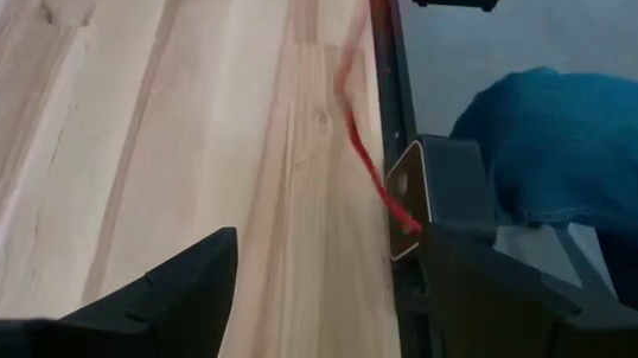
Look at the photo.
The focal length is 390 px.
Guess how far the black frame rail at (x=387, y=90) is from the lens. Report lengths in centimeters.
23.7 centimeters.
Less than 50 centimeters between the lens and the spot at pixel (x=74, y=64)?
Yes.
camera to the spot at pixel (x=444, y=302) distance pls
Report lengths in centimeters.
9.4 centimeters.
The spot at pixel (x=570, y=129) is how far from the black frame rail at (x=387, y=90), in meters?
0.234 meters.
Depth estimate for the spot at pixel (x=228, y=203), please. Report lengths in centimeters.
19.1 centimeters.
